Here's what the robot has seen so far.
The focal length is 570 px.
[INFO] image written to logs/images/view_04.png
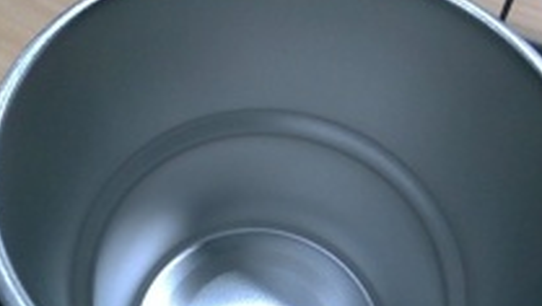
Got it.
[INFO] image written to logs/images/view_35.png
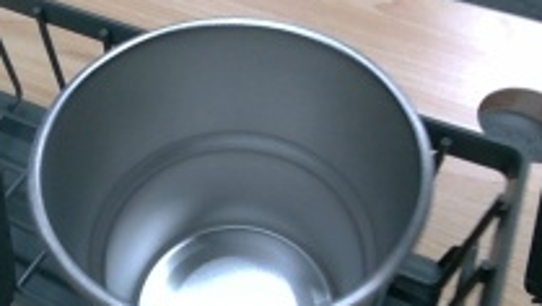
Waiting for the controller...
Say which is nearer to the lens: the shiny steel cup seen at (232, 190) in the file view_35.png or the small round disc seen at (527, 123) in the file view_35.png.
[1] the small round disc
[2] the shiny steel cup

2

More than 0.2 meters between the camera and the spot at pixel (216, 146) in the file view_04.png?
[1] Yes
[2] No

2

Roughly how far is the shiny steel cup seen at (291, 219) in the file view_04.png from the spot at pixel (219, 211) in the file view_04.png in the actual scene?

0.017 meters

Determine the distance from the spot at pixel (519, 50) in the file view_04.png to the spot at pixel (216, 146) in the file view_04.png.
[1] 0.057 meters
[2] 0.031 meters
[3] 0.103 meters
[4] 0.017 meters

1

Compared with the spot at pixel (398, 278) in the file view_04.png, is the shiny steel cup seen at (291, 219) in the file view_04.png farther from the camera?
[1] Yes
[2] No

1

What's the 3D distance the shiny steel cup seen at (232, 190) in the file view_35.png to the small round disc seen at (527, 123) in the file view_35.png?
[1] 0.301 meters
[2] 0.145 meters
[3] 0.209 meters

3

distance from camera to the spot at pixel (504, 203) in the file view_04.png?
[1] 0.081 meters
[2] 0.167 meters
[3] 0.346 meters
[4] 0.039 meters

1

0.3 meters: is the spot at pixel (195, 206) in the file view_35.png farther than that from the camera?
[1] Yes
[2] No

2

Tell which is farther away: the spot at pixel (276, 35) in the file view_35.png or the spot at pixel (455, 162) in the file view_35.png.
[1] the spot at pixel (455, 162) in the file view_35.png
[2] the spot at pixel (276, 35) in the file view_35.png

1

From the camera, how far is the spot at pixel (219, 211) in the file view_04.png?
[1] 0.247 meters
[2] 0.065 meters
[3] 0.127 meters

3

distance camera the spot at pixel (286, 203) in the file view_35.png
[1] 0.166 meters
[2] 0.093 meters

1

